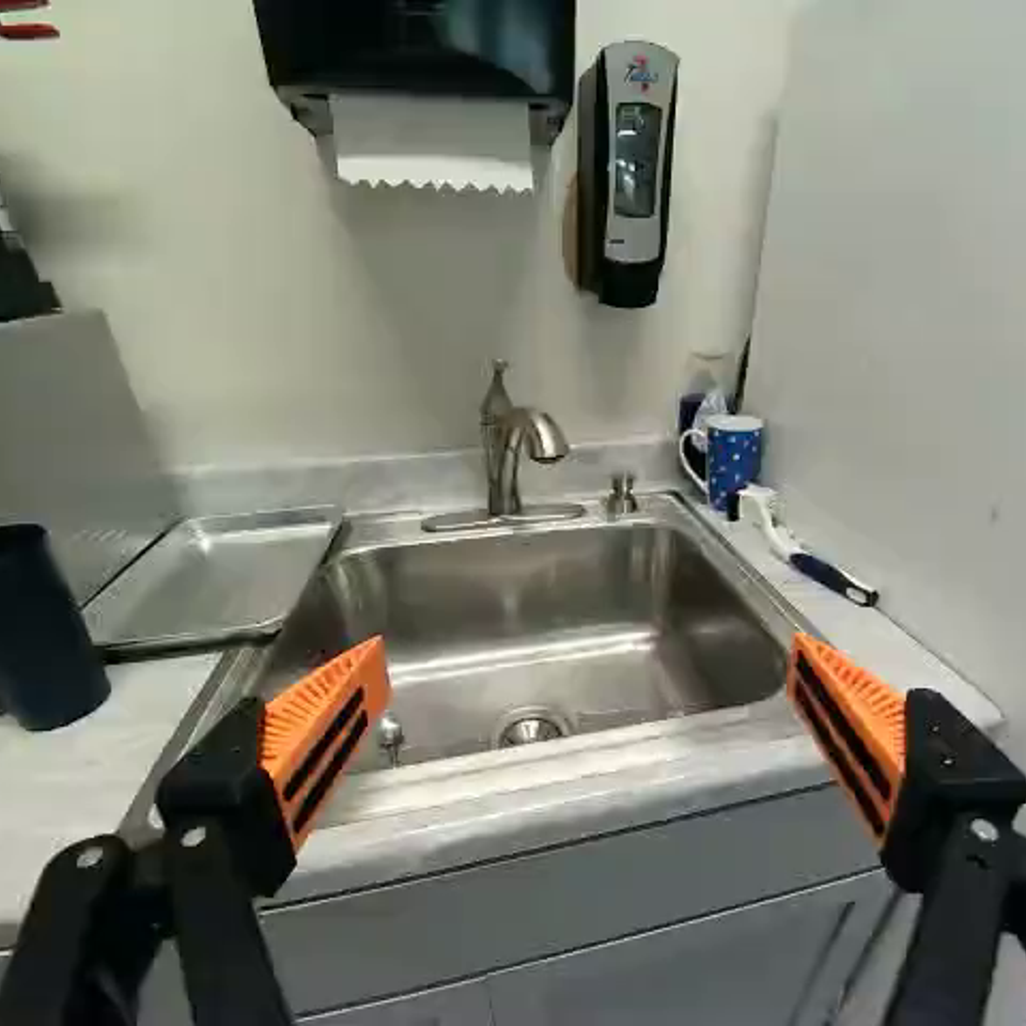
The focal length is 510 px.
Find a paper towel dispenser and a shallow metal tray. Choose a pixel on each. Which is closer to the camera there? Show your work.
Paper towel dispenser: pixel (424, 48), depth ≈ 44.8 cm
Shallow metal tray: pixel (219, 582), depth ≈ 62.8 cm
Depths: 44.8 < 62.8
Closer: paper towel dispenser
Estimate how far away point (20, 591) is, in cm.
37.7
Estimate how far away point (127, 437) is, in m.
0.63
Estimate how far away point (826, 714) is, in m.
0.15
